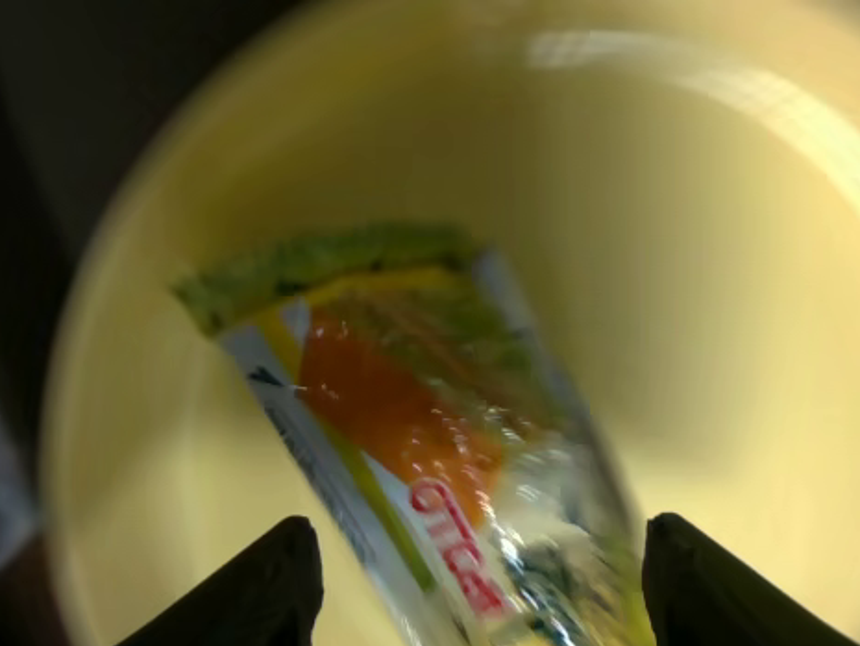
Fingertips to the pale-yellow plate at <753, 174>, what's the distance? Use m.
0.08 metres

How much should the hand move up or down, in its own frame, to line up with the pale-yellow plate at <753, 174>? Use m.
up 0.05 metres

